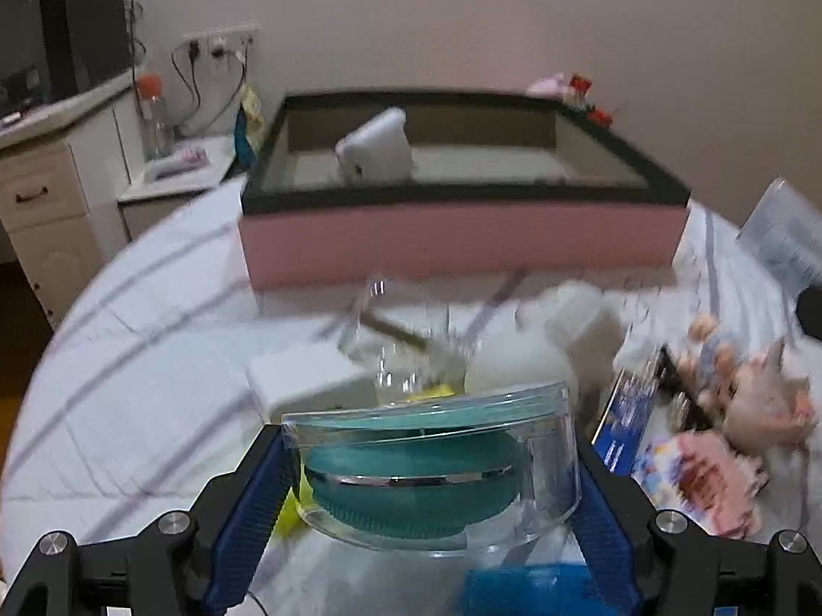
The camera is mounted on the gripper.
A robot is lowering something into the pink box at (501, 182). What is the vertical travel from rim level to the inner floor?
about 5.1 cm

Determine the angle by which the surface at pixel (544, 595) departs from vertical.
about 84°

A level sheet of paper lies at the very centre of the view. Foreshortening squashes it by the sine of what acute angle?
about 39°

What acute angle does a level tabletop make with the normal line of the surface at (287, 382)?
about 75°

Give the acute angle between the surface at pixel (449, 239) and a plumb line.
about 4°

